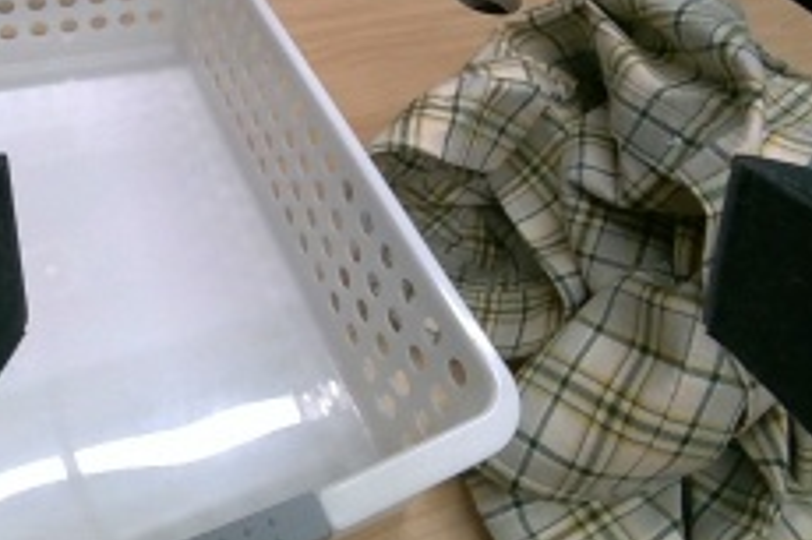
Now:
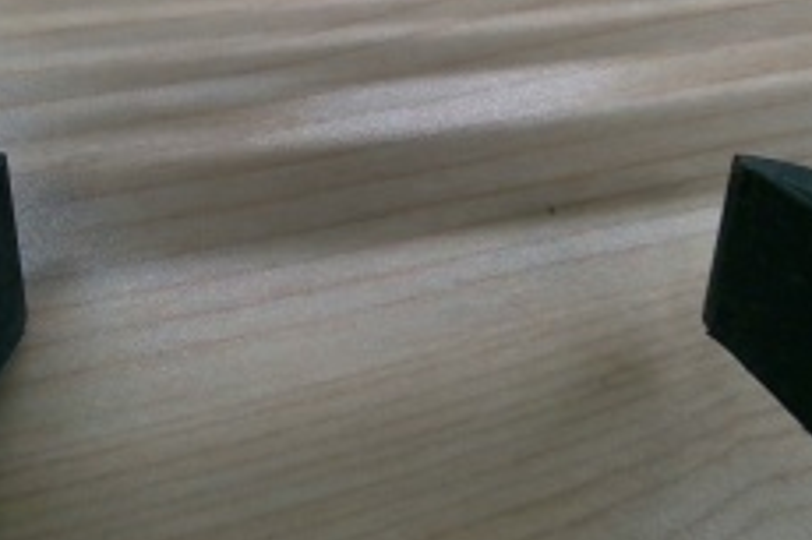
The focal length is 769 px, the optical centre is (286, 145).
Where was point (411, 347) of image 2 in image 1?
out of view
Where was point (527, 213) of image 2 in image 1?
out of view
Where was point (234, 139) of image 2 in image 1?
out of view
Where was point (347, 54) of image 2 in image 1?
out of view
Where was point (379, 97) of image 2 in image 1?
out of view
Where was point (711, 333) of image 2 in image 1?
on the gripper
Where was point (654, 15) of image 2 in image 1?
out of view
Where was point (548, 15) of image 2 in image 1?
out of view
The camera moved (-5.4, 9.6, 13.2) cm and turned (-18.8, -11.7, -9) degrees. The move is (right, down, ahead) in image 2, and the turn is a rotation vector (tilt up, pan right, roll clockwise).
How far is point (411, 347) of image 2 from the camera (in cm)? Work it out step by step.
Same point in image 1: out of view, so can't triangulate
Depth ≈ 10.3 cm
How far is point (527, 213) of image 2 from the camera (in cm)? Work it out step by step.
Same point in image 1: out of view, so can't triangulate
Depth ≈ 11.2 cm
